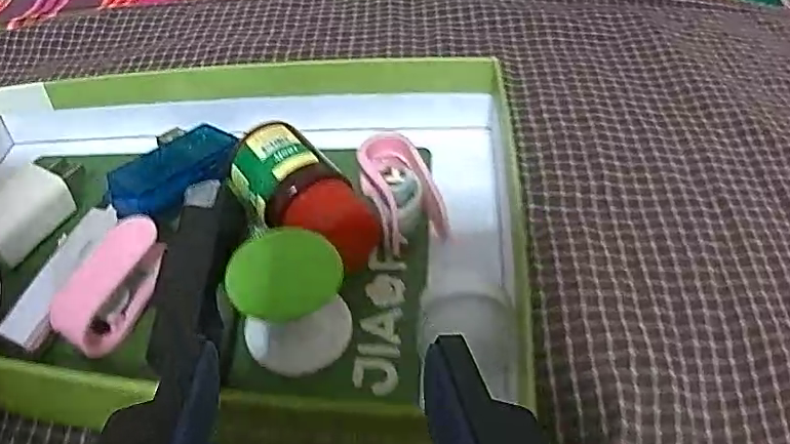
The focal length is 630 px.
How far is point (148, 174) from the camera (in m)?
0.23
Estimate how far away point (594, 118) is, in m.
0.26
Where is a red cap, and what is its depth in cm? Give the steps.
Position in the image: (327, 207)
Edges: (298, 193), (376, 247)
Span in pixels = sqrt((376 - 298)^2 + (247 - 193)^2) = 95 px
True span: about 3.0 cm
Depth = focal length * true span / span in pixels = 630 * 3.0 / 95 = 19.9 cm
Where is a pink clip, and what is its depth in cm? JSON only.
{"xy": [105, 295], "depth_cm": 18.9}
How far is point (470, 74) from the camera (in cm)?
23.5
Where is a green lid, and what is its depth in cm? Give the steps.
Position in the image: (287, 273)
Edges: (228, 293), (340, 256)
Span in pixels = sqrt((340 - 228)^2 + (293 - 256)^2) = 118 px
True span: about 3.3 cm
Depth = focal length * true span / span in pixels = 630 * 3.3 / 118 = 17.6 cm
